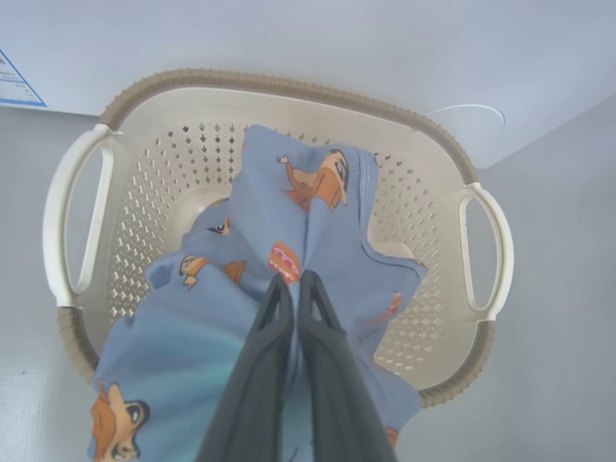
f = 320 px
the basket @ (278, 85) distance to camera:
238 millimeters.
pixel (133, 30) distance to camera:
213 millimeters.
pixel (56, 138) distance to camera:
313 millimeters.
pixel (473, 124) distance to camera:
352 millimeters.
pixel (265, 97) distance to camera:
248 millimeters.
